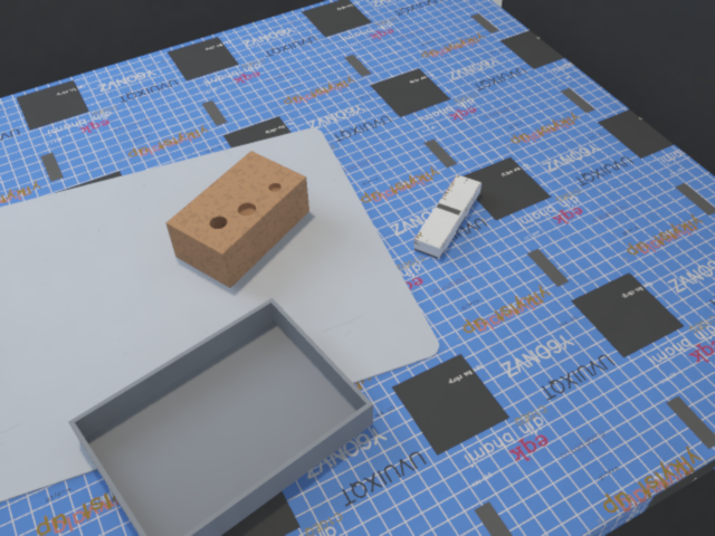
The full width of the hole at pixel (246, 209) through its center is 1.5 centimetres.
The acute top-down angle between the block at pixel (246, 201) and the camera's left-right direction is 55 degrees.
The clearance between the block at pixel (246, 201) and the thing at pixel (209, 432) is 4.9 centimetres.
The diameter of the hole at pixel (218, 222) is 1.4 centimetres.
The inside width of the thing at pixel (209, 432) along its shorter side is 11.4 centimetres.
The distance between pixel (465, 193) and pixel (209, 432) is 30.0 centimetres.
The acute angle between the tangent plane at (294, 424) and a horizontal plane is 0 degrees.
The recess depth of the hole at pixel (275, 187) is 0.5 centimetres.
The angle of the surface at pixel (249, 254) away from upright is 0 degrees.
